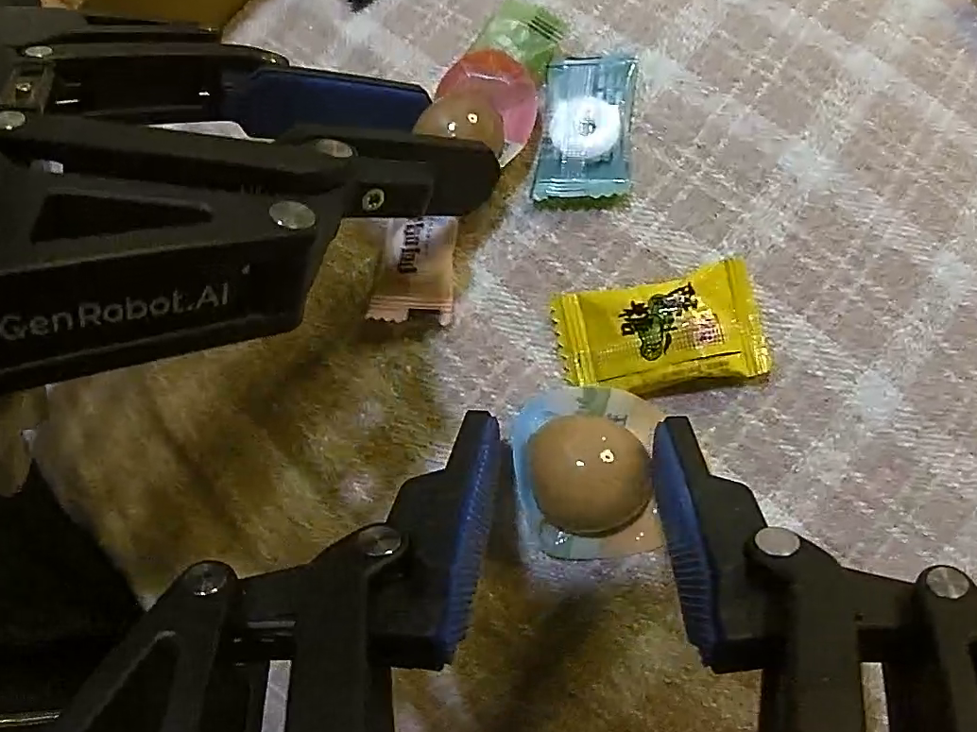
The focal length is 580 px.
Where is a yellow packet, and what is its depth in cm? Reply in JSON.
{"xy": [660, 331], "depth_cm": 12.8}
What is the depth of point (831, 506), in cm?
11.9
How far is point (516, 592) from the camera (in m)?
0.126
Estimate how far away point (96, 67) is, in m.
0.090
